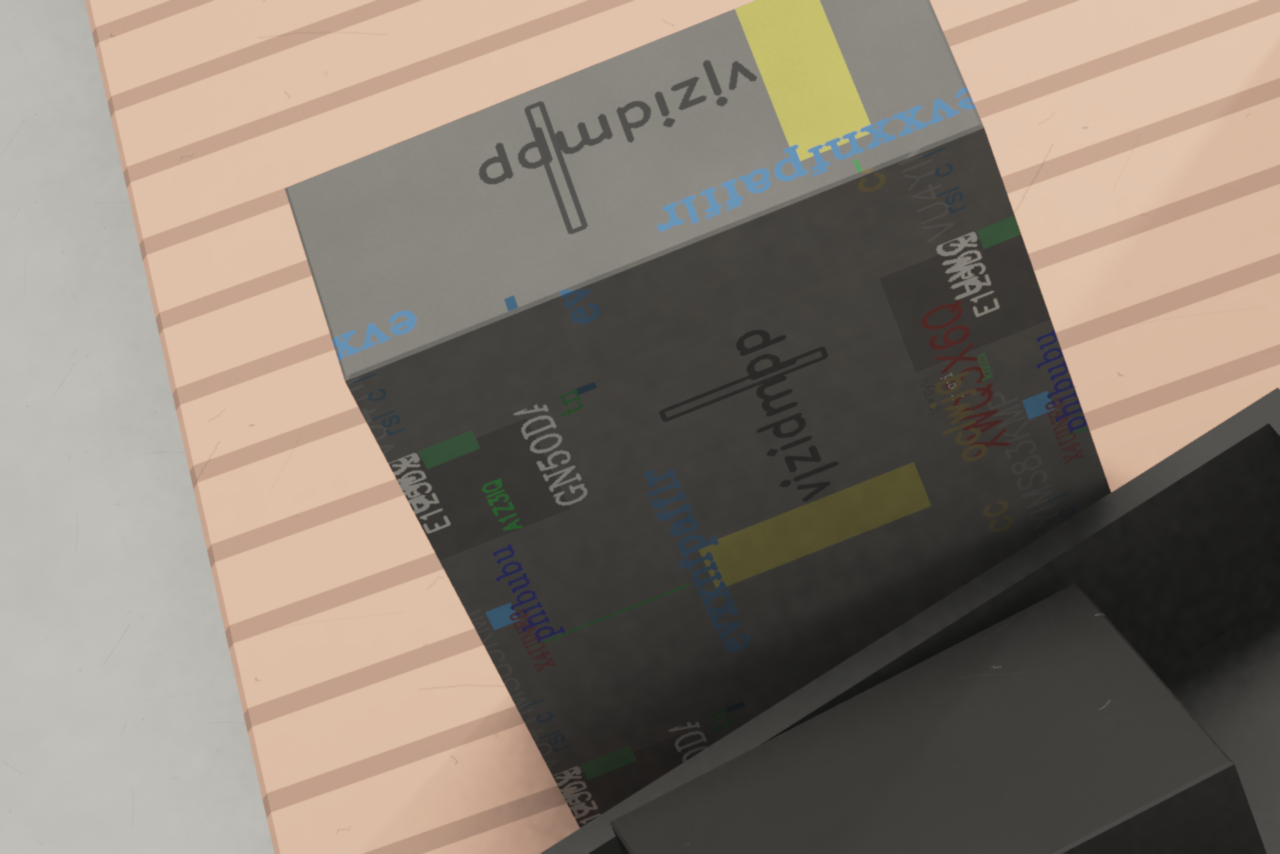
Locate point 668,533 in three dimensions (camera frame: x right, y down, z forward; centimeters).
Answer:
(0.7, 2.7, 139.7)

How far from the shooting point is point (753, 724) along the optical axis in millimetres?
1410

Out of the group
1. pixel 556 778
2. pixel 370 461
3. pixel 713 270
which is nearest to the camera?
pixel 713 270

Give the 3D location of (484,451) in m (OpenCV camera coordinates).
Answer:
(-0.038, 0.006, 1.353)

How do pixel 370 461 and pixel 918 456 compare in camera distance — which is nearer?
pixel 918 456

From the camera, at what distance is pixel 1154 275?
5.098ft

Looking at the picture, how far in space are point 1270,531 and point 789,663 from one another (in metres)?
0.132

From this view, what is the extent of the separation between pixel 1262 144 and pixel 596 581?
0.916 ft

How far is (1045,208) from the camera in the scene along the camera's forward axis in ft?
5.178

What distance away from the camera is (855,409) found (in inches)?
54.30

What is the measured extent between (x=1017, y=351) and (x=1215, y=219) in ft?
0.647

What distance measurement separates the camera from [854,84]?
133.0 centimetres

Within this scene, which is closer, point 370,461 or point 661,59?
point 661,59

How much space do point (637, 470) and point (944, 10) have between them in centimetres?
30.4

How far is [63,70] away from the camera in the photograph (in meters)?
2.906

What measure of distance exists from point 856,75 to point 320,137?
36.8 cm

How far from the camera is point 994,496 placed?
1.421 metres

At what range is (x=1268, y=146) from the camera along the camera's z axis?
157.0 cm

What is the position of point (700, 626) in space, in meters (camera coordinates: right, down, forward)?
(0.016, 0.052, 1.429)

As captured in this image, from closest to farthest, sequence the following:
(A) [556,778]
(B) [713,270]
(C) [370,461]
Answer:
(B) [713,270] → (A) [556,778] → (C) [370,461]

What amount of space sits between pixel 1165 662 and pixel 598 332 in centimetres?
22.2

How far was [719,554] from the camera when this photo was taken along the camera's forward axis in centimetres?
140.9
